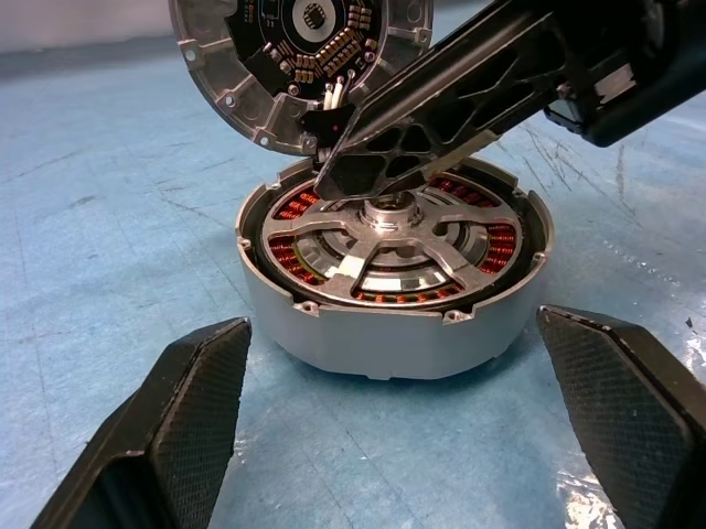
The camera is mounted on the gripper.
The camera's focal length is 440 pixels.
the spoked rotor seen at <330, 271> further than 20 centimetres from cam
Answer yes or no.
no
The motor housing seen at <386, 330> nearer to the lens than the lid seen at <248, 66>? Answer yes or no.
yes
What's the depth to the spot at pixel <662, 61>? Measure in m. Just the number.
0.088
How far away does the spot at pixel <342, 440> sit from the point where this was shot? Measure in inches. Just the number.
4.4
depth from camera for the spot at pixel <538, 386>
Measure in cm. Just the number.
12.4
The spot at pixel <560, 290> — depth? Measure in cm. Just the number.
15.6
